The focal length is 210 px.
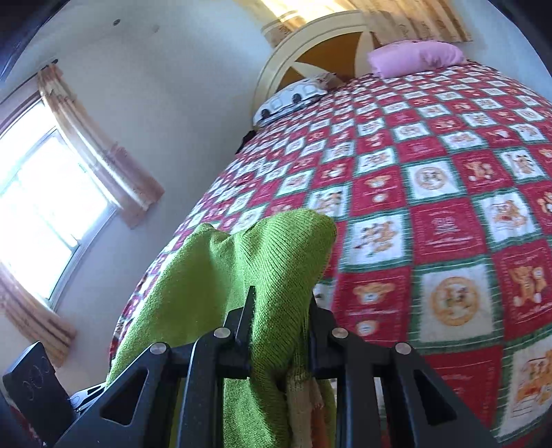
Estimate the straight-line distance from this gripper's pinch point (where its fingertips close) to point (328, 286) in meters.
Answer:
0.128

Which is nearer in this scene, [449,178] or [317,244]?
[317,244]

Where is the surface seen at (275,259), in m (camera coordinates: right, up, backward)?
(-0.001, -0.011, -0.110)

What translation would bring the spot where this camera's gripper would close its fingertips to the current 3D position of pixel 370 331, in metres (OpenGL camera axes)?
(0.087, -0.051, -0.045)

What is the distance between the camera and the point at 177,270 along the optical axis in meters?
0.189

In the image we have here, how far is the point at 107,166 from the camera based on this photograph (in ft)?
3.387

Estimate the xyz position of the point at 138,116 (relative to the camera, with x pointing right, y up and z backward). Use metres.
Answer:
(-1.168, 1.031, -1.281)

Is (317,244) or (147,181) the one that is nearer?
(317,244)

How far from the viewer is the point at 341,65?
1051 mm

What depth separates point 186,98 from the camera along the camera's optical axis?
1.642 m

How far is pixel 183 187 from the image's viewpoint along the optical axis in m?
1.584

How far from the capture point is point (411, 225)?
0.726 feet

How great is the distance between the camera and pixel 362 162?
0.371 metres

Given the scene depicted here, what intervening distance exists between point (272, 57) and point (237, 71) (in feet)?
1.117

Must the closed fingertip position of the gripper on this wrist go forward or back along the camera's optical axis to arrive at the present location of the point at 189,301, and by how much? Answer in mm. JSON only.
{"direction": "forward", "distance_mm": 45}

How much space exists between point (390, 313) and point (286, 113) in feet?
4.418

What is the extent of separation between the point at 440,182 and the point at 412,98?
1.475ft

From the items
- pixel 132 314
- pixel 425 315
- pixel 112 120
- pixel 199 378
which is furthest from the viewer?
pixel 112 120

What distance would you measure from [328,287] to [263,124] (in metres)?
1.387

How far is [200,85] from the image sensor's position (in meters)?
1.507

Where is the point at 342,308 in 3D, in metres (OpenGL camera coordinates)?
(0.069, -0.074, -0.212)

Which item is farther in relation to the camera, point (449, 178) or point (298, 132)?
point (298, 132)

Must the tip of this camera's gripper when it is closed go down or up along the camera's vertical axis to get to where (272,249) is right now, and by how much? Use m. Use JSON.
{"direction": "up", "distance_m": 0.031}

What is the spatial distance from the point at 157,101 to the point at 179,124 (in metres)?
0.339

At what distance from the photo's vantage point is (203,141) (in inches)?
70.06

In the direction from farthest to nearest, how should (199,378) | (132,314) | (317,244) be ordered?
(132,314) → (317,244) → (199,378)

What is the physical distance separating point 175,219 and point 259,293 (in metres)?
1.624
